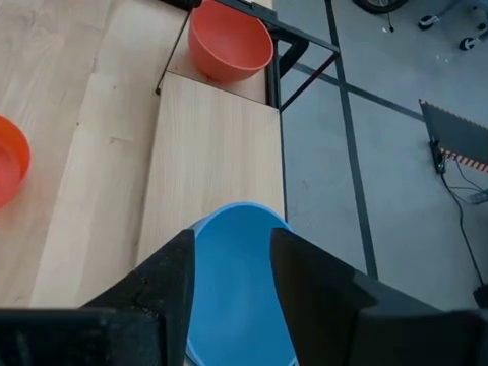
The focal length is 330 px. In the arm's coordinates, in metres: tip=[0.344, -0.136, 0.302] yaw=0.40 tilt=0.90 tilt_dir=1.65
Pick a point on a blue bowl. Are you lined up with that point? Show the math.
Blue bowl: at (237, 325)
Spot straight below the gripper: (105, 319)
Gap right in the picture ~ 0.123 m
Gap up in the picture ~ -0.007 m
Picture right, in the arm's axes = (cos(yaw), sin(yaw)) = (cos(0.40), sin(0.40)) = (0.921, 0.389)
Picture up, in the arm's axes = (-sin(yaw), cos(yaw)) = (-0.389, 0.921)
Move = gap right * picture right + gap up * picture up = 0.123 * (0.921, 0.389) + (-0.007) * (-0.389, 0.921) = (0.116, 0.041) m
Target = tip + move = (0.344, -0.136) + (0.116, 0.041) = (0.460, -0.095) m
Length of the move = sqrt(0.116**2 + 0.041**2) = 0.123 m
Lined up (within 0.02 m)? 0.123 >= 0.02, so no
